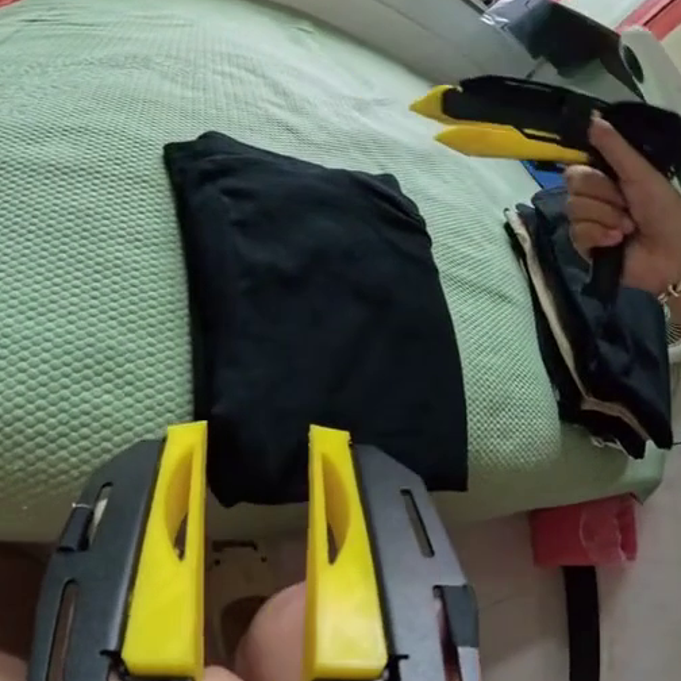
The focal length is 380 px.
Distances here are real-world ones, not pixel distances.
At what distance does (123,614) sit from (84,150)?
34.1cm

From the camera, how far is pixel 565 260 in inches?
19.46

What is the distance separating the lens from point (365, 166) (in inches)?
19.25

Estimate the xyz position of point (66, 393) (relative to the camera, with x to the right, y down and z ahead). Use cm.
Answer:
(-15.1, 2.2, 17.5)

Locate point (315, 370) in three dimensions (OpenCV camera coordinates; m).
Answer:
(-0.017, 0.021, 0.271)

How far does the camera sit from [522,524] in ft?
3.550

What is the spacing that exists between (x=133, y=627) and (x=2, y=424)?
0.583ft

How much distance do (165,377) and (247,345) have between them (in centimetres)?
5.8

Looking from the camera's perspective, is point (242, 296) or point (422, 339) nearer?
point (242, 296)

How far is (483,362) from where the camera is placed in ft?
1.266

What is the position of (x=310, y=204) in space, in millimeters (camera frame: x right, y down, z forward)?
(-22, -117, 325)

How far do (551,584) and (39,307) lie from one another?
60.20 inches

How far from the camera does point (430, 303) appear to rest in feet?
1.185

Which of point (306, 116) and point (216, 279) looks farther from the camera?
point (306, 116)

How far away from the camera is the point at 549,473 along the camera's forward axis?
0.423 m

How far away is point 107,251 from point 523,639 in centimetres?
139.2

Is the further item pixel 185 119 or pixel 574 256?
pixel 574 256

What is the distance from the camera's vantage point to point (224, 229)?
27.2cm

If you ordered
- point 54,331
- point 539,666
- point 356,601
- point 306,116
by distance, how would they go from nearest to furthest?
point 356,601 → point 54,331 → point 306,116 → point 539,666

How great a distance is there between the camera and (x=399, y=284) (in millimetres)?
349

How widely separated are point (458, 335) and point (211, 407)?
0.263 meters

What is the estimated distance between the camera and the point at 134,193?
26.2 centimetres

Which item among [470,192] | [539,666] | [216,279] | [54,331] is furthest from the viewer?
[539,666]
